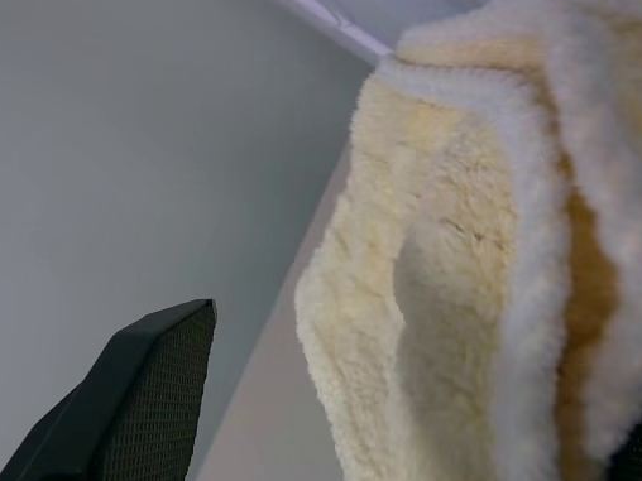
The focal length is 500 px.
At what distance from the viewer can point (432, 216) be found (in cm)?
8.9

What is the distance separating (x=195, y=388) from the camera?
8.9cm

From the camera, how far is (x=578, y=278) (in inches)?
2.55

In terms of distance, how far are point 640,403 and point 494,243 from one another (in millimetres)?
29

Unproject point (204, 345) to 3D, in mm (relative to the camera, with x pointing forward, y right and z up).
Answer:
(95, -22, -20)

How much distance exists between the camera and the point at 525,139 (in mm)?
72

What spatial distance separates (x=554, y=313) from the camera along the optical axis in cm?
6.5

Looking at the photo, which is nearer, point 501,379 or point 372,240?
point 501,379

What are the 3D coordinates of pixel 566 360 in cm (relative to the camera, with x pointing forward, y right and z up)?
(6.6, 3.3, -1.6)

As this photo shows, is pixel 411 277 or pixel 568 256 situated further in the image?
pixel 411 277

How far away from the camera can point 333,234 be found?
0.165m

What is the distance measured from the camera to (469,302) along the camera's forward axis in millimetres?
80

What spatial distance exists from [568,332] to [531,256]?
0.011 metres

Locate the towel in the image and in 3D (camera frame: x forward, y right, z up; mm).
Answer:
(487, 313), at (77, 26, -12)

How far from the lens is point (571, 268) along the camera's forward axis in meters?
0.065

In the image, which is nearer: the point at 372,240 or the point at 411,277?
the point at 411,277
